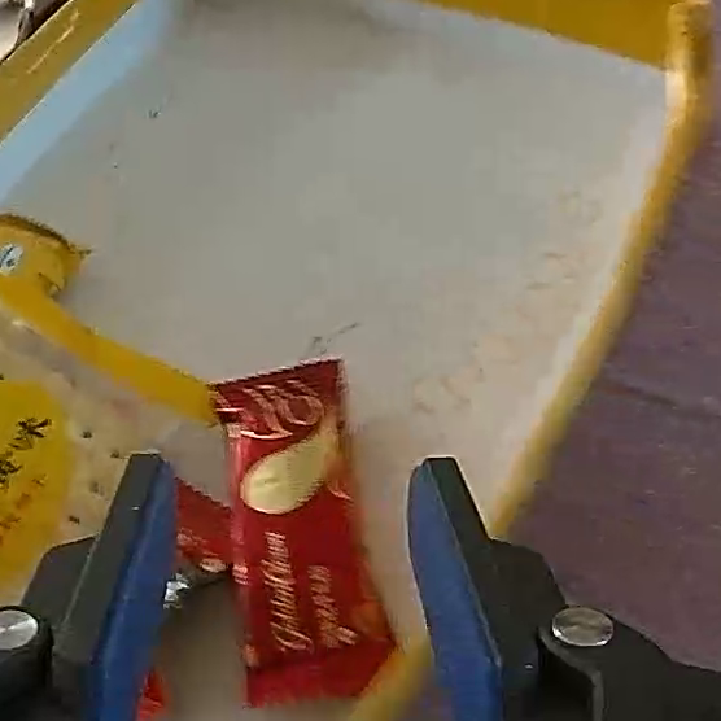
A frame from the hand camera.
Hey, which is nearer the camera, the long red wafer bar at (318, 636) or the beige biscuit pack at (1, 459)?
Should be the long red wafer bar.
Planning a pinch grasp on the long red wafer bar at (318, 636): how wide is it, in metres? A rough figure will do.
Close to 0.03 metres.
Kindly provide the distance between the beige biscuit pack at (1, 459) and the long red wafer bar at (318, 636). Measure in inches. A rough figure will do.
approx 4 inches
